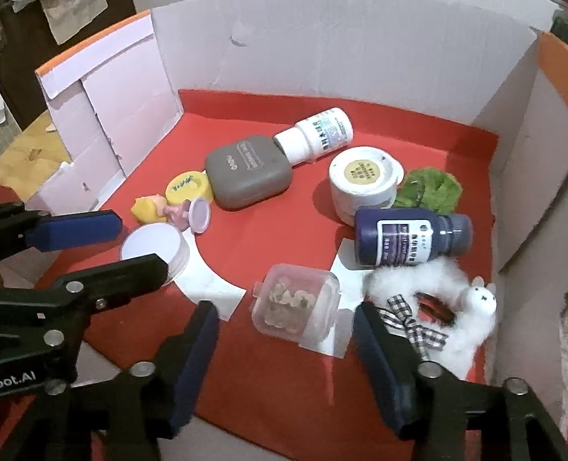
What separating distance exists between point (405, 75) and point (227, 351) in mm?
186

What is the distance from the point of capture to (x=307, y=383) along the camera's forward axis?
118mm

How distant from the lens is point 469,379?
4.09 inches

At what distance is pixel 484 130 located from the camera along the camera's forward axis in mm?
165

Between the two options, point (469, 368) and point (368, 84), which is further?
point (368, 84)

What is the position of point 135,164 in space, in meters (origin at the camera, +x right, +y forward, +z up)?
(-0.121, 0.230, 0.054)

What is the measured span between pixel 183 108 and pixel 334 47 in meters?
0.149

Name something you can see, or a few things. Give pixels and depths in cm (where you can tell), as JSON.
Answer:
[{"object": "small yellow-and-pink toy", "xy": [166, 211], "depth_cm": 17.1}, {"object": "small clear plastic box", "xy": [295, 305]}, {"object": "dark blue bottle", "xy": [411, 236], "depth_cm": 13.0}, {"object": "fluffy white scrunchie", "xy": [443, 296], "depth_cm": 12.1}, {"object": "yellow round tin", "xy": [187, 185], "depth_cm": 18.5}, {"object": "grey case", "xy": [247, 170], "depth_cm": 17.9}]

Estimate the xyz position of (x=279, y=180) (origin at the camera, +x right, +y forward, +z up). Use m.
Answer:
(-0.003, 0.181, 0.029)

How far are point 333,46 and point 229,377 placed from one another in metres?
0.197

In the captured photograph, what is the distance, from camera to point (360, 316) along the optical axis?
0.107 m

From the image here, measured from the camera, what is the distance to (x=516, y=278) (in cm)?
12.1

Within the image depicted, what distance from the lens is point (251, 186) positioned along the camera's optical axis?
0.175 metres

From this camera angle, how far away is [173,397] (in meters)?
0.065

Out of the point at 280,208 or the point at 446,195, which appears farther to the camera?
the point at 280,208

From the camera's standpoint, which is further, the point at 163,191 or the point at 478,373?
the point at 163,191

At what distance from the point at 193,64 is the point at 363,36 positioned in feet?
0.449

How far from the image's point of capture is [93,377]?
0.114m
